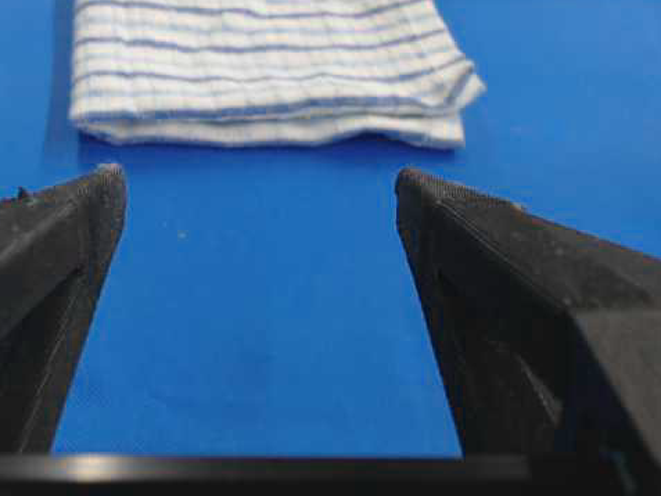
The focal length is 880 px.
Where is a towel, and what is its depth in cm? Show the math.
Pixel: (215, 45)
Edges: (73, 31), (450, 36)
Size in the image = √((450 - 73)² + (36 - 31)²) = 377 px
True size ≈ 18.2 cm
Depth = focal length · true size / size in the image = 880 · 18.2 / 377 = 42.5 cm
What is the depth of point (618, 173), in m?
0.404
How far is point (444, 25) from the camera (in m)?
0.440
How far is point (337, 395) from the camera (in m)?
0.308
